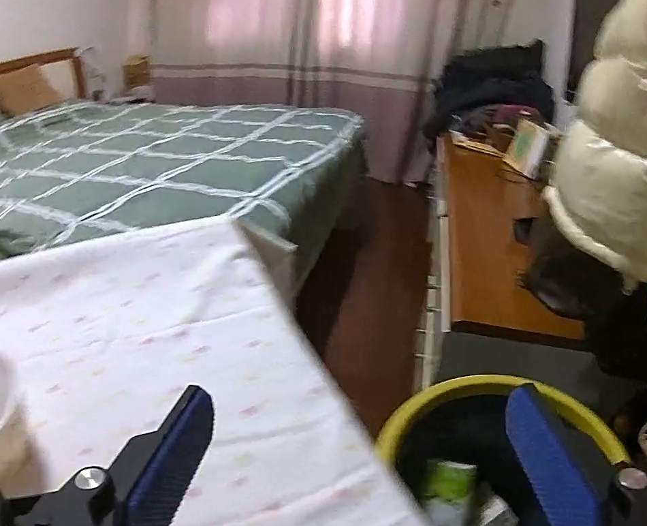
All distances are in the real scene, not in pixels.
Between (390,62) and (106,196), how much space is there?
2.264m

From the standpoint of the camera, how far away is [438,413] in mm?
363

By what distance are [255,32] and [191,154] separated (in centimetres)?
188.5

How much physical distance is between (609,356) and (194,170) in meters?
1.208

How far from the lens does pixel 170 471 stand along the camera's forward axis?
3.23 inches

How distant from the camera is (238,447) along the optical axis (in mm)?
248

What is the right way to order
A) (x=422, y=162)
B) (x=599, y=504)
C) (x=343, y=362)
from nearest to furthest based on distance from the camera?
(x=599, y=504), (x=343, y=362), (x=422, y=162)

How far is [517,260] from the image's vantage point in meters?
0.872

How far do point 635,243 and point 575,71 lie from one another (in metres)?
1.394

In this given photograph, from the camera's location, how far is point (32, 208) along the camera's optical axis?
101.0 cm

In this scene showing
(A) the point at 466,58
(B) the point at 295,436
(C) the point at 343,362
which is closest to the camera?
(B) the point at 295,436

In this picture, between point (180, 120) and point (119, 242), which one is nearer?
point (119, 242)

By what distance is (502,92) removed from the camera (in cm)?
205.2

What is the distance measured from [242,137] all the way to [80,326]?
1462mm

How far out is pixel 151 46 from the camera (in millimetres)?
2985

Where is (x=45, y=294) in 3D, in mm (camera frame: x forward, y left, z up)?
(358, 284, -28)

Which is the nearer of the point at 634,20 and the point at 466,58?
the point at 634,20

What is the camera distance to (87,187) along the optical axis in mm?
1158

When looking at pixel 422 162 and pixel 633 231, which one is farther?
pixel 422 162

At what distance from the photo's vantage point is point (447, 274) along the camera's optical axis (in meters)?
0.848

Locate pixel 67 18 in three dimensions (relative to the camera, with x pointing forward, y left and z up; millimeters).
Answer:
(2284, 1926, 1825)

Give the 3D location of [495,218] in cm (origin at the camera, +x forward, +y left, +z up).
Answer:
(108.5, -47.2, 12.7)

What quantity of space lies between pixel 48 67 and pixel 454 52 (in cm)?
285.0
